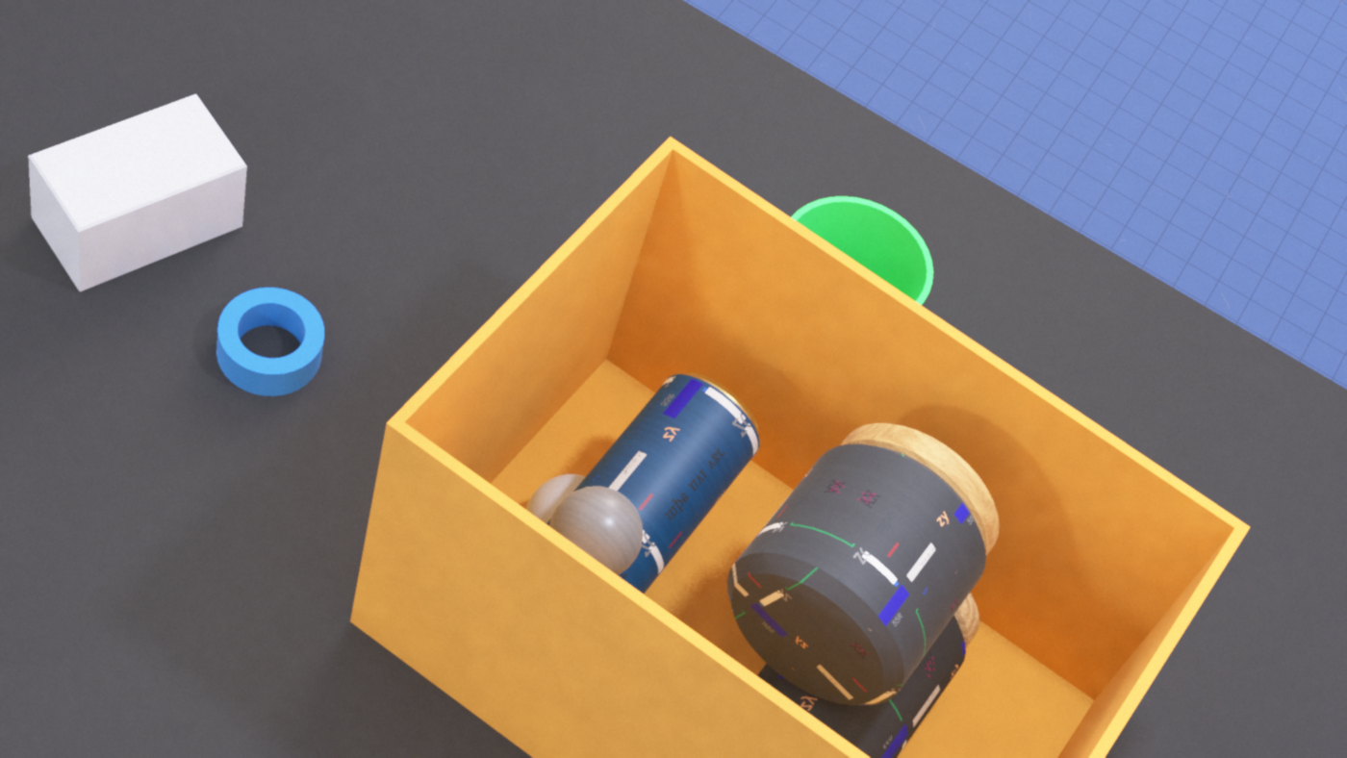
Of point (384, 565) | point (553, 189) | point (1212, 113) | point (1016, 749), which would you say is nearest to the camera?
point (384, 565)

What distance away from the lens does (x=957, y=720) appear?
41.77 inches

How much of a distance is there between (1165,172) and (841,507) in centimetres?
132.5

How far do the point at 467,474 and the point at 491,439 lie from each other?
144 millimetres

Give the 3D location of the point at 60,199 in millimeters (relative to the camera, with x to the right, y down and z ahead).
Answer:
(-287, -84, 1063)

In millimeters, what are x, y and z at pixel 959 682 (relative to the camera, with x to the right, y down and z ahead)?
(135, 143, 1072)

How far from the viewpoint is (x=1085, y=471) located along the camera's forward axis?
0.978m

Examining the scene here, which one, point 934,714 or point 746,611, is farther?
point 934,714

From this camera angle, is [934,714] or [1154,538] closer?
[1154,538]

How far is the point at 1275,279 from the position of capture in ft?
6.969

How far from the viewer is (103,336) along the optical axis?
3.562 feet

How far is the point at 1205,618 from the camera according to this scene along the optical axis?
1.124 metres

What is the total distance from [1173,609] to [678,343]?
26.7cm

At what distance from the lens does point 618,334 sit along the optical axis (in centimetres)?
111.4

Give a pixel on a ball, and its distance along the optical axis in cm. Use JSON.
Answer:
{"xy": [600, 525], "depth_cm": 94.0}

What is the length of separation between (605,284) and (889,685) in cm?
23.4

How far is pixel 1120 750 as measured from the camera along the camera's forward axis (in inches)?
42.25

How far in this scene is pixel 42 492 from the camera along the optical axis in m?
1.034
